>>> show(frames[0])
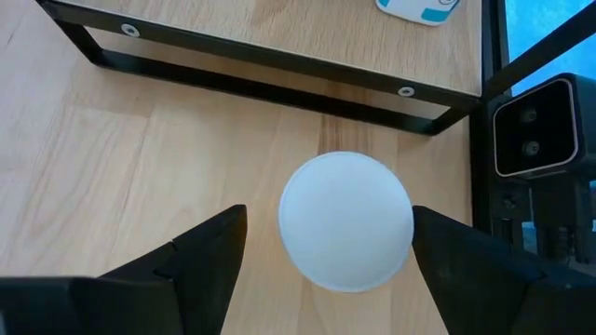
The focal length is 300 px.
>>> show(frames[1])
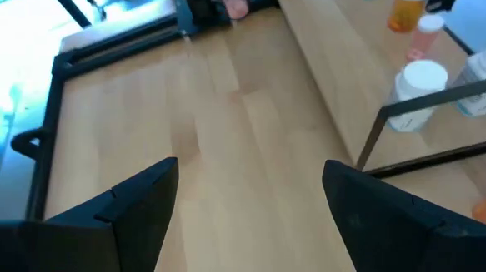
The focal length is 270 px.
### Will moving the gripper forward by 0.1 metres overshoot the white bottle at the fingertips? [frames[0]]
Yes.

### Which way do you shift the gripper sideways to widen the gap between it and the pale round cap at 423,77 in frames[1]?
Left.

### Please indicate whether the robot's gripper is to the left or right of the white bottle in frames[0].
Left.

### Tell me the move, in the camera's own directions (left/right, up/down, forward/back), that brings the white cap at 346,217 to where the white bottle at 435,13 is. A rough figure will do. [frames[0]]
Right: 0.05 metres, then up: 0.09 metres, then forward: 0.04 metres.

